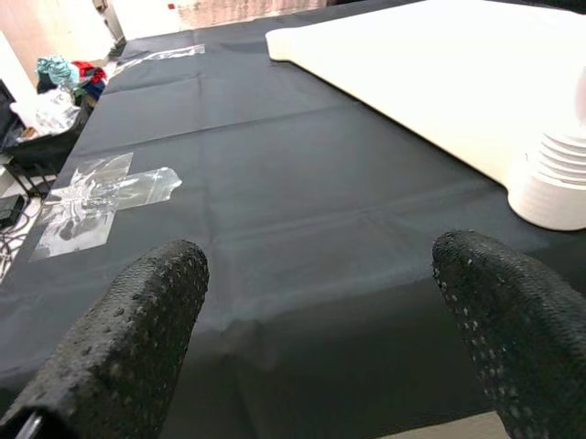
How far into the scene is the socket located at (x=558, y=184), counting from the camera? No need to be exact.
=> 22 cm.
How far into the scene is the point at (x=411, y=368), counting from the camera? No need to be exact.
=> 23 cm.
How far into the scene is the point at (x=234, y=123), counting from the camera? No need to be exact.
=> 42 cm.
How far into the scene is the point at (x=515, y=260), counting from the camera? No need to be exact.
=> 7 cm.
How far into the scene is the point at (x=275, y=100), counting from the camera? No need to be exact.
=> 46 cm.
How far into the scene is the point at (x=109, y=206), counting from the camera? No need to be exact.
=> 32 cm.
